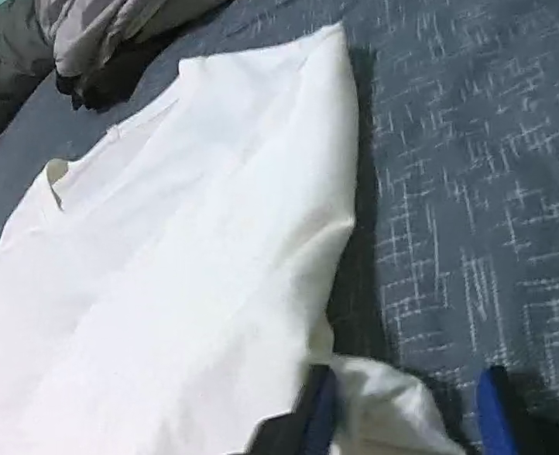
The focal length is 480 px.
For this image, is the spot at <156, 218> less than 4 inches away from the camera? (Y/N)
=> N
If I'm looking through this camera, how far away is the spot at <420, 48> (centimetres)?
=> Approx. 21.2 centimetres
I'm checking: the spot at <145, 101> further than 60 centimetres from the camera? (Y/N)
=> N
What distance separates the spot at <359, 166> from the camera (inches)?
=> Approx. 7.7 inches
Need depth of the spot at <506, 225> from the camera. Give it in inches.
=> Approx. 5.5 inches
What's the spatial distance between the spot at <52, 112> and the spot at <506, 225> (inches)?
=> Approx. 27.0 inches
